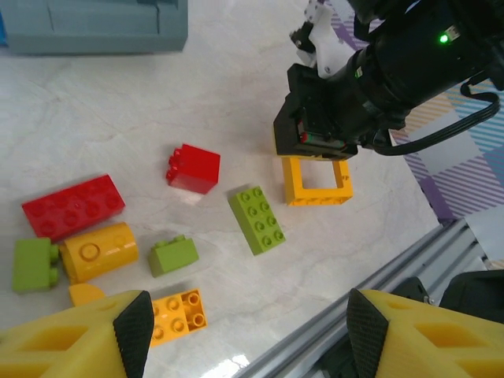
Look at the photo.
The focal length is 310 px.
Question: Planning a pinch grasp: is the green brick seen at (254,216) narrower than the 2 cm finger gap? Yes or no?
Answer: No

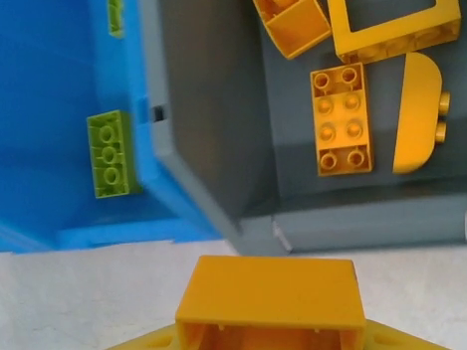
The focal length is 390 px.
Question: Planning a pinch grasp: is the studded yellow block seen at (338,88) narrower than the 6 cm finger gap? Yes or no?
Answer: Yes

